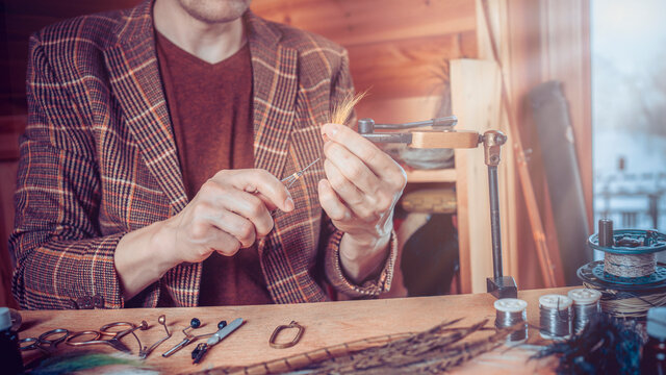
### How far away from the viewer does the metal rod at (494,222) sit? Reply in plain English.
Measured from the camera, the metal rod at (494,222) is 62.3 cm away.

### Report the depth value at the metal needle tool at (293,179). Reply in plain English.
The camera sees the metal needle tool at (293,179) at a depth of 69.0 cm.

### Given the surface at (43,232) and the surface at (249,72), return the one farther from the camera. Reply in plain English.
Of the surface at (43,232) and the surface at (249,72), the more remote from the camera is the surface at (249,72).

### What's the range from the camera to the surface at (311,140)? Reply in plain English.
Along the camera's viewing axis, the surface at (311,140) is 92.4 cm out.

